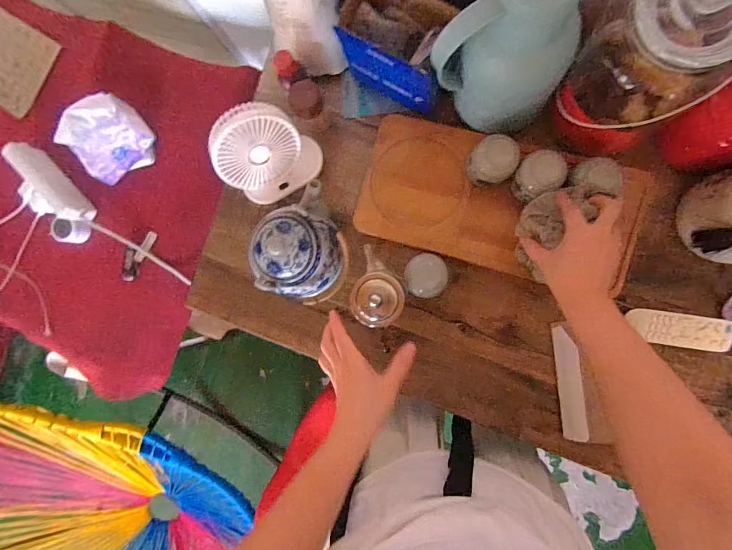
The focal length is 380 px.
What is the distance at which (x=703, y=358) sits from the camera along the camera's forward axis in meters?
0.557

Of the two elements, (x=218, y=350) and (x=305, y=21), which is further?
(x=218, y=350)

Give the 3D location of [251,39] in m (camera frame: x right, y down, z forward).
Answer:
(-0.305, -0.629, 1.025)

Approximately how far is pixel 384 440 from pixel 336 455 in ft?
0.735

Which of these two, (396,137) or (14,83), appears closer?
(396,137)

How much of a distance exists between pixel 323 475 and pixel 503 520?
0.606 ft

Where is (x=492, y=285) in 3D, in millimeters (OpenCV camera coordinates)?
(197, 17, 596)

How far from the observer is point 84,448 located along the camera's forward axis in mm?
1023

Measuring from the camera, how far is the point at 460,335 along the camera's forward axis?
2.009ft

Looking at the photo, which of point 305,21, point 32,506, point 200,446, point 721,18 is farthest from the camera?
point 200,446

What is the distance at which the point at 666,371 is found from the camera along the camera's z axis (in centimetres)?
35.5

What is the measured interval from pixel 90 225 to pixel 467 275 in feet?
2.614

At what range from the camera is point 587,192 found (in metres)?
0.503

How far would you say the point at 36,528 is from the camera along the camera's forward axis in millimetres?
1110

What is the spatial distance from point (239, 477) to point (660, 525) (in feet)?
5.011

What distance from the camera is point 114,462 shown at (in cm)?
111.4

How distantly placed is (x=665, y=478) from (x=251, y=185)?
57.0cm

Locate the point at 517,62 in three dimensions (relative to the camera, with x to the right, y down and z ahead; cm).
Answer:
(17.9, -25.1, 45.3)

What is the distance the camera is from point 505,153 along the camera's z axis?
518mm

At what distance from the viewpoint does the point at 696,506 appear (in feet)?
0.916

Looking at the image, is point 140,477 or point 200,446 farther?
point 200,446

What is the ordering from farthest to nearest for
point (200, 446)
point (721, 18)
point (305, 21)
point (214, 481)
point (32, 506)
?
point (200, 446), point (32, 506), point (214, 481), point (305, 21), point (721, 18)

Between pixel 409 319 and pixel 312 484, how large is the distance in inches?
11.82
